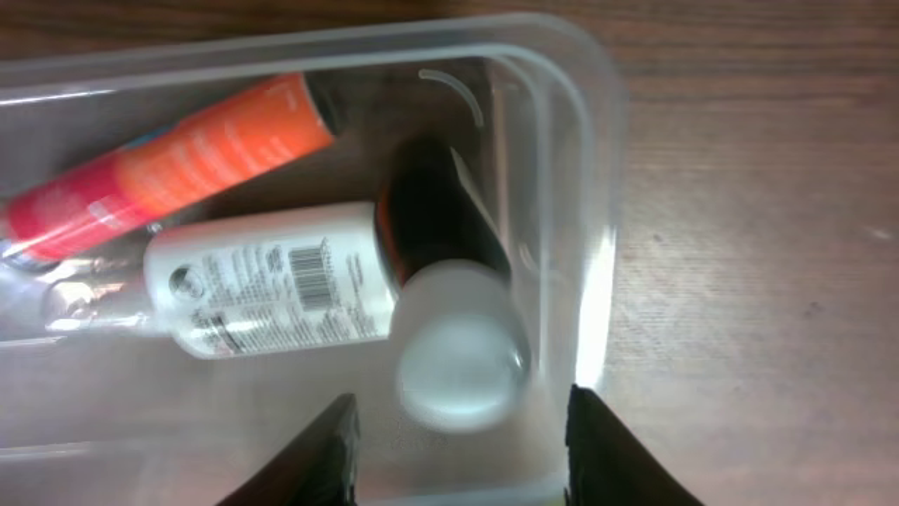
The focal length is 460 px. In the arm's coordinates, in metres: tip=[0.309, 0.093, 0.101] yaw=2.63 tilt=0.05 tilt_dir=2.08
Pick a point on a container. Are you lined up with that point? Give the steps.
Container: pixel (142, 426)
Going straight down, the gripper lands at: (444, 418)
Offset right in the picture ≈ -0.167 m
Offset up in the picture ≈ -0.128 m
Picture right, in the arm's axes = (cos(yaw), sin(yaw)) = (cos(2.63), sin(2.63)) = (-0.872, 0.490)
Picture up, in the arm's axes = (-sin(yaw), cos(yaw)) = (-0.490, -0.872)
Move = offset right × picture right + offset up × picture up = -0.167 × (-0.872, 0.490) + (-0.128) × (-0.490, -0.872) = (0.208, 0.030) m
Goal = tip + move = (0.309, 0.093) + (0.208, 0.030) = (0.517, 0.123) m
Distance to move = √(0.208² + 0.030²) = 0.210 m
Lined up (within 0.02 m)? 0.210 ≥ 0.02, so no
